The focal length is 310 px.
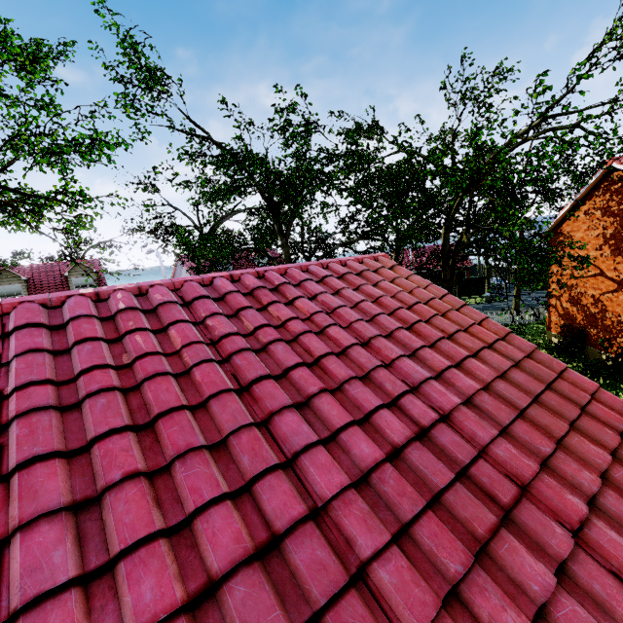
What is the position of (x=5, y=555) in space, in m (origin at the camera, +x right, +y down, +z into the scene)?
(-1.99, 1.59, 2.03)

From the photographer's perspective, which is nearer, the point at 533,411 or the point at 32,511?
the point at 32,511

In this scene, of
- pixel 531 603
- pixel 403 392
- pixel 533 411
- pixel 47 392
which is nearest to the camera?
pixel 531 603

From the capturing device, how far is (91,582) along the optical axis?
2.02 meters

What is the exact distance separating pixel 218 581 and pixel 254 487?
655mm

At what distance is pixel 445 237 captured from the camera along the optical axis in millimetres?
15289

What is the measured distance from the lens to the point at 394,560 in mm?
2406

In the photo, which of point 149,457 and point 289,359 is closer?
point 149,457

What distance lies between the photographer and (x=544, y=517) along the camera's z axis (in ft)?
9.75

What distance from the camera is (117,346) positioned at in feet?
12.1

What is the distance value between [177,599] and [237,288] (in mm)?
4030

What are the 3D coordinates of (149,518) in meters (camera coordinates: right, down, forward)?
(-1.18, 1.51, 2.28)

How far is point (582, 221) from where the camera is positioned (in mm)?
16453

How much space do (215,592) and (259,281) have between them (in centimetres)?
420

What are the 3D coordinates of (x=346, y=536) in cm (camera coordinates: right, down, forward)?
(28, 183, 253)

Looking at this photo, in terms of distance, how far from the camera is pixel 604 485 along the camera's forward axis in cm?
347

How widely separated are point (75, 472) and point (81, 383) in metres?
0.93

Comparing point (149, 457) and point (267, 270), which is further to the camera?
point (267, 270)

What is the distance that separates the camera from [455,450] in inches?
133

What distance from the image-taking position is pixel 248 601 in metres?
2.03

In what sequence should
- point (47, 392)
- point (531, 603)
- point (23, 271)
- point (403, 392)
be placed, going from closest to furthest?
point (531, 603)
point (47, 392)
point (403, 392)
point (23, 271)

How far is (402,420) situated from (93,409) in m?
3.21

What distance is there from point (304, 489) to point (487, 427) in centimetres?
237
